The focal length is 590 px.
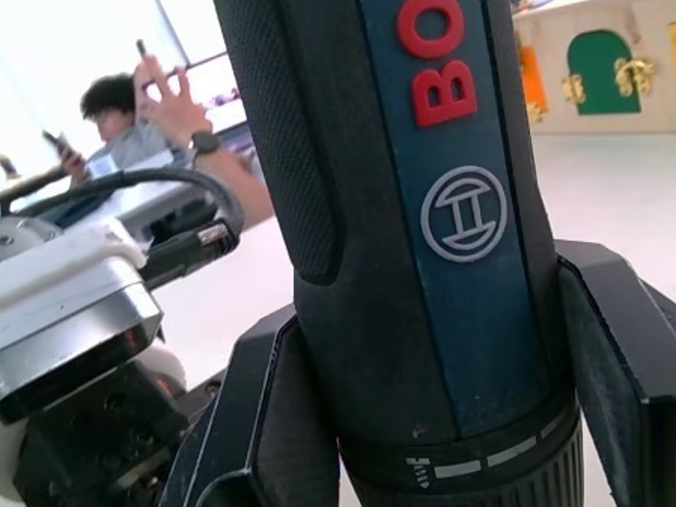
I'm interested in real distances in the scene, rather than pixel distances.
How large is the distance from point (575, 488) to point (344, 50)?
0.074m

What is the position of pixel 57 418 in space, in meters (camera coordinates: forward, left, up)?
(0.153, 0.071, -0.042)

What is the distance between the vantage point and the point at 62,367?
14.0cm

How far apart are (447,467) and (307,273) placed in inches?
1.27

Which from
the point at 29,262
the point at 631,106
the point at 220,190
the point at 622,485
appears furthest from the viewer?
the point at 631,106

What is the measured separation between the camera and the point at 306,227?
7.3 cm

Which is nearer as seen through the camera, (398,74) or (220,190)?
(398,74)

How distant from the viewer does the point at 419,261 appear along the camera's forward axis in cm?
6.9

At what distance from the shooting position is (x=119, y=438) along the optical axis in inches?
6.18

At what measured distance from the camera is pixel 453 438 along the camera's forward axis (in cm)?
7.6

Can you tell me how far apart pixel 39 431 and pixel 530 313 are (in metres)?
0.130

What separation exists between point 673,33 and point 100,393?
50.2 centimetres

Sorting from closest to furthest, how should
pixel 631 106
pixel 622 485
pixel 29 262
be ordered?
pixel 622 485
pixel 29 262
pixel 631 106

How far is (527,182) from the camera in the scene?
72 mm

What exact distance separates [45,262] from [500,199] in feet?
0.373

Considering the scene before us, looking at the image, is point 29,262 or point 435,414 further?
point 29,262

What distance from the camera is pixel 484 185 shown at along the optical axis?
6.9 cm

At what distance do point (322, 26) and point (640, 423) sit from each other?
5.3 cm

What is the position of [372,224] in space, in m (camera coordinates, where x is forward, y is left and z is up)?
(0.068, -0.004, 0.003)

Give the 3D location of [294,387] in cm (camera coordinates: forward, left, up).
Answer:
(7.8, 0.6, -1.8)

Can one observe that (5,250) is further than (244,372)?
Yes

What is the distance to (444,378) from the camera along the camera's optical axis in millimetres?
73

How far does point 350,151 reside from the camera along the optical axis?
2.61 inches
